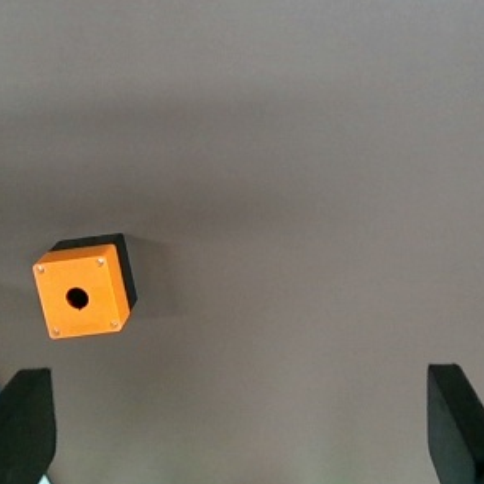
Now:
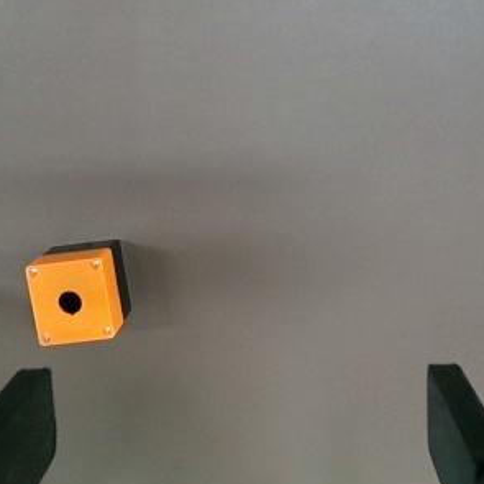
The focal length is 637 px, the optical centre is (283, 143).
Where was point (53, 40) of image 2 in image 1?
[50, 39]
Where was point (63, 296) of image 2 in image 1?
[70, 292]
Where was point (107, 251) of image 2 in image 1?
[111, 248]
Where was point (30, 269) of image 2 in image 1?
[37, 267]
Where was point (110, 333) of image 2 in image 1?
[117, 326]
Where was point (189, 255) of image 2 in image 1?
[192, 247]
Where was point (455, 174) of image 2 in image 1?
[453, 166]
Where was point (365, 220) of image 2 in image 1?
[364, 212]
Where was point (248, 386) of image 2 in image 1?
[253, 370]
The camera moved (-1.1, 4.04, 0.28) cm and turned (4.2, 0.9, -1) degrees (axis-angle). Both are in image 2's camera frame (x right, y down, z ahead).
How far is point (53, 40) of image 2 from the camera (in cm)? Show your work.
Match in image 1: (50, 39)
Lens distortion: small
Without the rotation = (50, 39) rotated by (-4.2, -0.9, 1) degrees = (42, 82)
Disparity in y = 82 - 40 = 42 px
Pixels from centre = 82 - 143 = -61 px
Depth = (focal length × move down - pixels from centre × move ahead) / disparity = (637 × 4.04 - (-61) × 0.28) / 42 = (2573.48 - (-17.08)) / 42 = 2590.56 / 42 = 61.7 cm
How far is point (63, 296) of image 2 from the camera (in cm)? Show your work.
Match in image 1: (70, 292)
Lens distortion: small
Without the rotation = (70, 292) rotated by (-4.2, -0.9, 1) degrees = (51, 339)
Disparity in y = 339 - 296 = 43 px
Pixels from centre = 339 - 143 = 196 px
Depth = (focal length × move down - pixels from centre × move ahead) / disparity = (637 × 4.04 - 196 × 0.28) / 43 = (2573.48 - 54.88) / 43 = 2518.6 / 43 = 58.6 cm
